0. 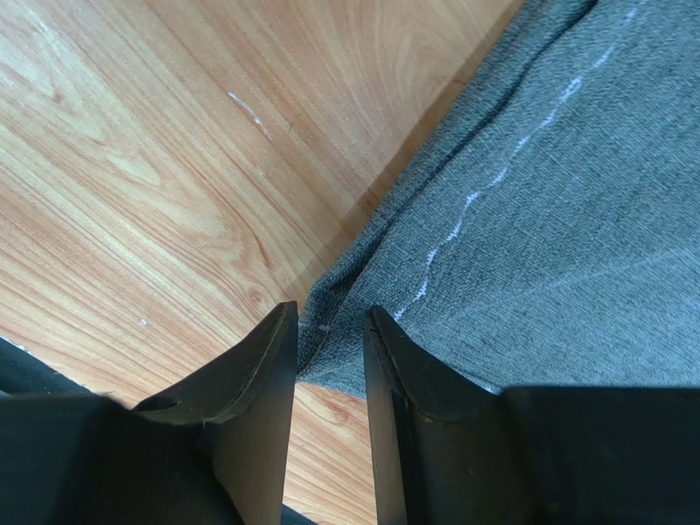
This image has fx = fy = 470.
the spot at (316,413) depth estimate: 0.207 m.
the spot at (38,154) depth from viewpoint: 0.135 m.
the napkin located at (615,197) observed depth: 0.183 m.
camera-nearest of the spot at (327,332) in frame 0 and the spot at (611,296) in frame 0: The spot at (327,332) in frame 0.
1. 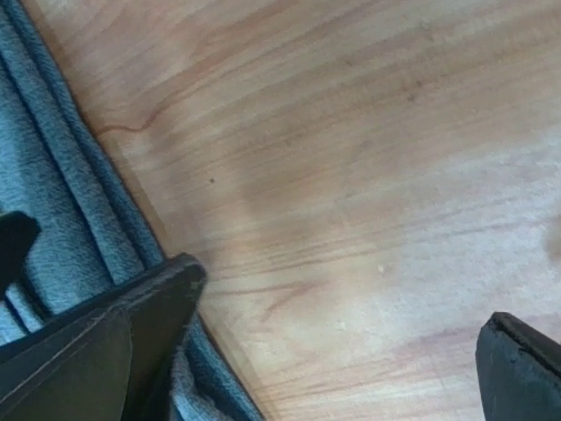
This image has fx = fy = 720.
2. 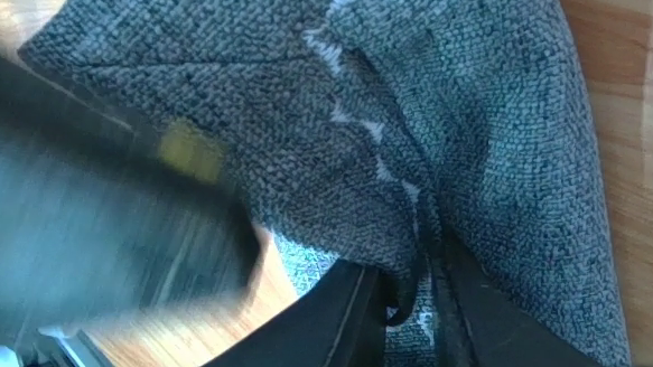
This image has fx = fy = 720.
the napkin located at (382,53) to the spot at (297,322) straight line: 0.047 m.
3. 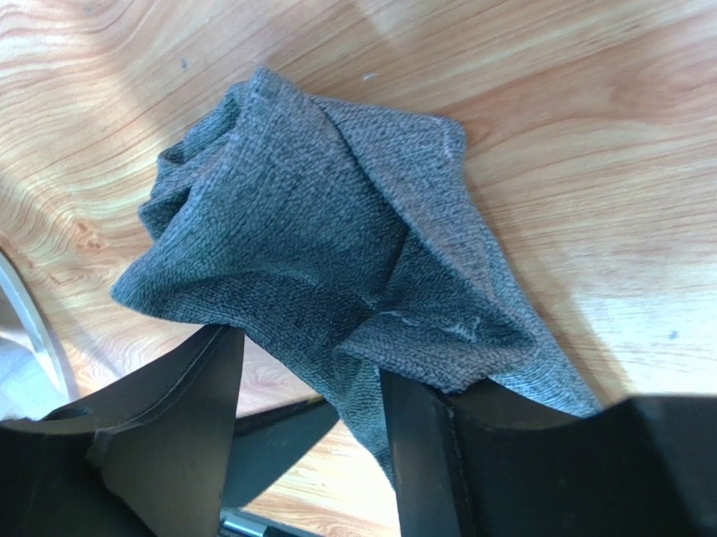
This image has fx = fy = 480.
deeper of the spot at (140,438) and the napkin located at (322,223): The napkin located at (322,223).
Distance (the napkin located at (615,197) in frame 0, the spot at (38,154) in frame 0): 0.200 m.
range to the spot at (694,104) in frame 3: 0.095 m.
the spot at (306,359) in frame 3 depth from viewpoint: 0.141 m.
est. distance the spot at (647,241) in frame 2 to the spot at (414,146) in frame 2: 0.043 m.
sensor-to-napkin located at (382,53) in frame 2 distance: 0.119 m.
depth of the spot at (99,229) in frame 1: 0.234 m.
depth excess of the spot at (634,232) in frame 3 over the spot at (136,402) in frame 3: 0.039 m.
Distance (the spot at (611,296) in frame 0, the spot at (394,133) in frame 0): 0.125 m.
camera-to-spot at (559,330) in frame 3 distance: 0.142 m.
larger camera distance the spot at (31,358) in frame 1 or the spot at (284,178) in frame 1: The spot at (284,178) in frame 1.
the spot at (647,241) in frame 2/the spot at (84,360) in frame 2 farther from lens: The spot at (84,360) in frame 2.
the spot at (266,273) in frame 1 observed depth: 0.214 m.
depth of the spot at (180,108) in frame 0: 0.138 m.
